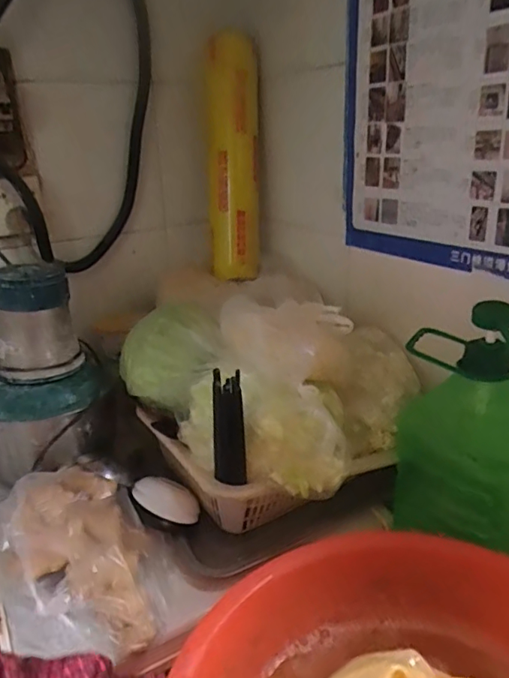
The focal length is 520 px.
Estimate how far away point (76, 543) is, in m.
0.566
